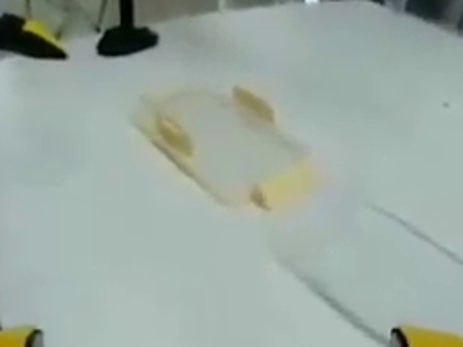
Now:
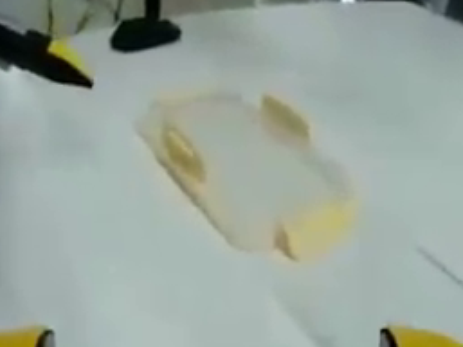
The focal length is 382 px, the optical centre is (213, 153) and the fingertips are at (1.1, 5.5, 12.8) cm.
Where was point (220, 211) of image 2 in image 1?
[206, 176]
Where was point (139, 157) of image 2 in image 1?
[133, 142]
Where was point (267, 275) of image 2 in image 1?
[250, 227]
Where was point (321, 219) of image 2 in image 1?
[290, 182]
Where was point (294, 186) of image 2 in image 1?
[266, 158]
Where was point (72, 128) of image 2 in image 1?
[69, 121]
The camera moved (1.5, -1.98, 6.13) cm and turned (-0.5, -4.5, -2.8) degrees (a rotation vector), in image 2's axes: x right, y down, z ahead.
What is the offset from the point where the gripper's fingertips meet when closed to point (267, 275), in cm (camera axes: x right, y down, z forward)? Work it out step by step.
Same point in image 1: (250, 227)
Lens distortion: too large to triangulate
Depth by eye ~ 21.2 cm
Right of the camera ~ 3.1 cm
Down from the camera ~ 7.1 cm
From the fingertips = (right, down, depth) - fingertips = (3.1, 7.1, 21.2) - (1.1, 5.5, 12.8) = (2.0, 1.6, 8.4) cm
Between the fingers? no
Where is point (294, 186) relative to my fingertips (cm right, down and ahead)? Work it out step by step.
Same point in image 1: (266, 158)
Lens distortion: small
Without the rotation = (266, 158) rotated by (0.5, 4.5, 2.8) degrees = (297, 158)
Parallax in y = 158 - 186 = -28 px
Pixels from centre = 158 - 153 = 5 px
Depth = (focal length * move down - pixels from centre * move ahead) / parallax = (382 * (-1.98) - 5 * 6.13) / (-28) = (-756.36 - 30.65) / (-28) = -787.01 / (-28) = 28.1 cm
Right of the camera ~ 6.1 cm
Down from the camera ~ 2.5 cm
From the fingertips = (right, down, depth) - fingertips = (6.1, 2.5, 28.1) - (1.1, 5.5, 12.8) = (5.0, -3.0, 15.3) cm
Between the fingers? no
